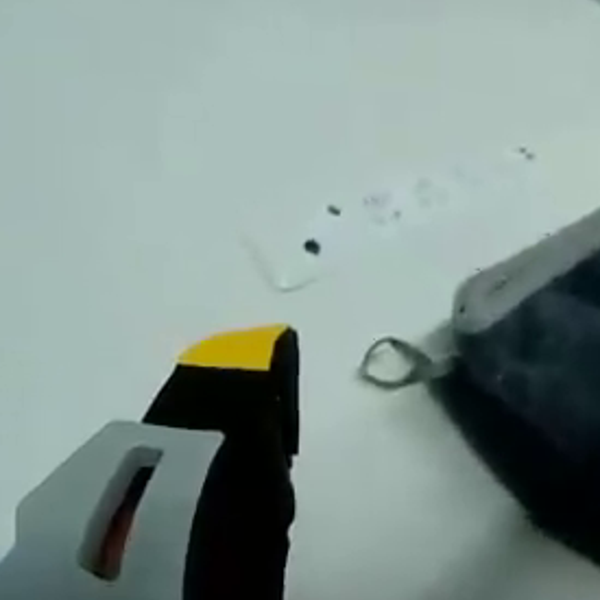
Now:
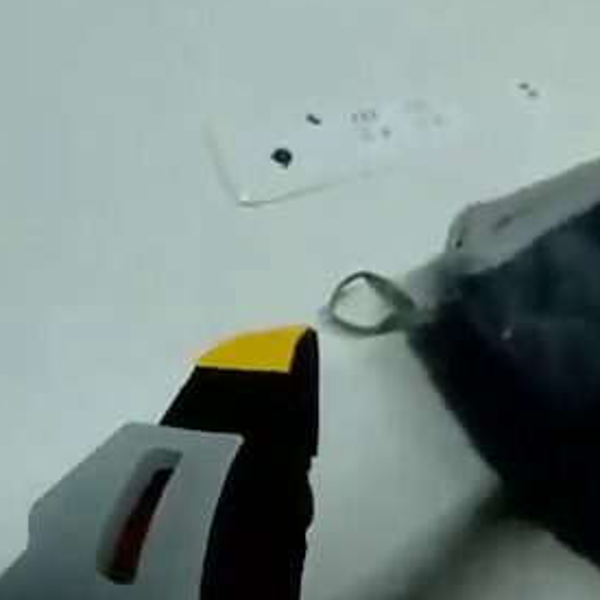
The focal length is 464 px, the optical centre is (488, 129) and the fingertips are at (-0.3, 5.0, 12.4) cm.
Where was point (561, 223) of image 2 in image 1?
[547, 283]
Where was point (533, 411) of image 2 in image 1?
[529, 441]
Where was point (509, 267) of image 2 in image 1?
[500, 326]
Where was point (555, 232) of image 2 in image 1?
[541, 292]
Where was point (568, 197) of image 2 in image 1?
[554, 258]
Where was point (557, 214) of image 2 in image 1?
[544, 275]
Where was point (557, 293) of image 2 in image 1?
[539, 346]
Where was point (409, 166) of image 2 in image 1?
[418, 244]
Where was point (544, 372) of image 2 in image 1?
[533, 409]
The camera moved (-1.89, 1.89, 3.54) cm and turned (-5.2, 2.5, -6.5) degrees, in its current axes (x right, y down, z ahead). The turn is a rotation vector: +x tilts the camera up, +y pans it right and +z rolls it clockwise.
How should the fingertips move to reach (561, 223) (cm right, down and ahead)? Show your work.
In image 1: (547, 283)
Lens distortion: small
Corrected for the turn = (547, 283) rotated by (5.2, -2.5, 6.5) degrees = (510, 241)
Shift in x = 510 - 561 = -51 px
Pixels from centre = 510 - 488 = 22 px
Depth = (focal length * move right - pixels from centre * move ahead) / shift = (464 * (-1.89) - 22 * 3.54) / (-51) = (-876.96 - 77.88) / (-51) = -954.84 / (-51) = 18.7 cm
Right of the camera = (x - centre x) * depth / focal length = (561 - 488) * 18.7 / 464 = 2.9 cm
Down from the camera = (y - centre y) * depth / focal length = (223 - 129) * 18.7 / 464 = 3.8 cm
From the fingertips = (right, down, depth) - fingertips = (2.9, 3.8, 18.7) - (-0.3, 5.0, 12.4) = (3.2, -1.2, 6.3) cm
Would the fingertips close on that exact spot? no
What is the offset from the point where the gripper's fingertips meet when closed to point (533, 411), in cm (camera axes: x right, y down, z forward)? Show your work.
In image 1: (529, 441)
Lens distortion: too large to triangulate
Depth ~ 13.0 cm
Right of the camera ~ 1.4 cm
Down from the camera ~ 9.2 cm
From the fingertips = (right, down, depth) - fingertips = (1.4, 9.2, 13.0) - (-0.3, 5.0, 12.4) = (1.7, 4.2, 0.6) cm
Would the fingertips close on that exact spot? no
